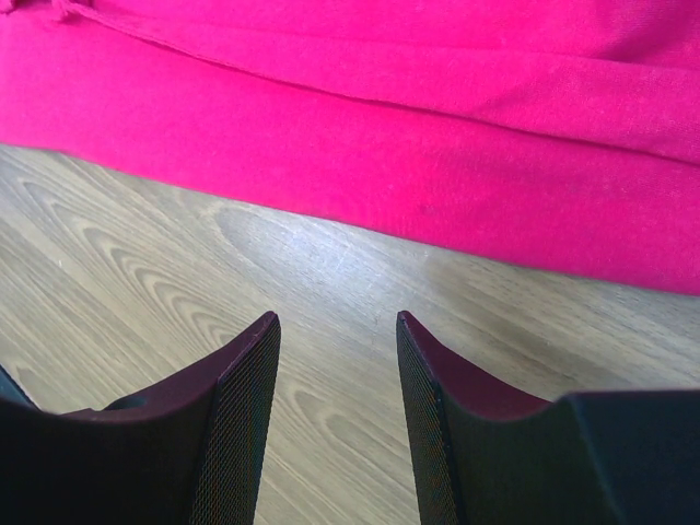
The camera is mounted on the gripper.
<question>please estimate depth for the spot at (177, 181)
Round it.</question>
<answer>approximately 0.27 m</answer>
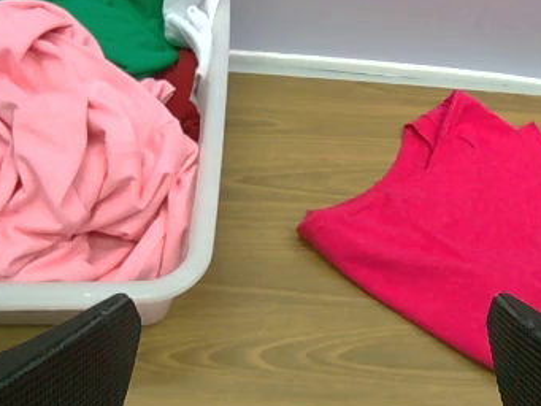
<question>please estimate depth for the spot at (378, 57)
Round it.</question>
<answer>approximately 0.66 m</answer>
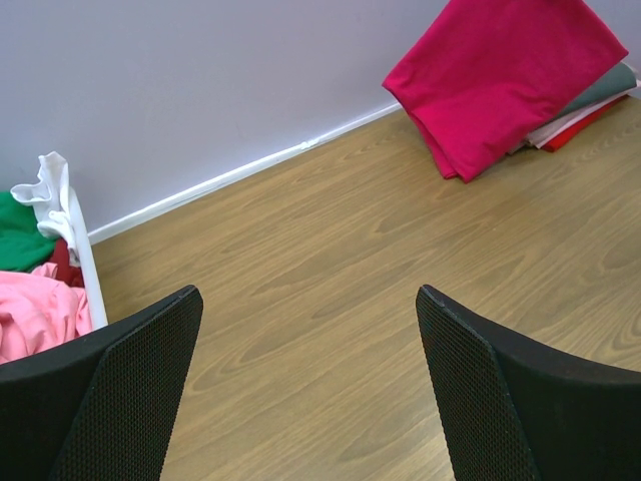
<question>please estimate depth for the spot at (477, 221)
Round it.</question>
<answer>approximately 0.53 m</answer>
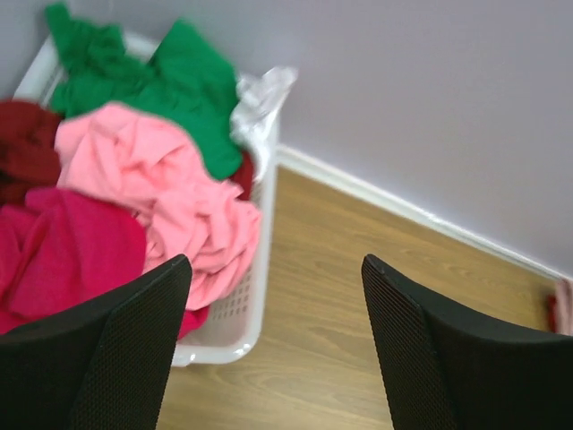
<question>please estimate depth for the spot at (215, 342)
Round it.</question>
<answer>approximately 0.35 m</answer>
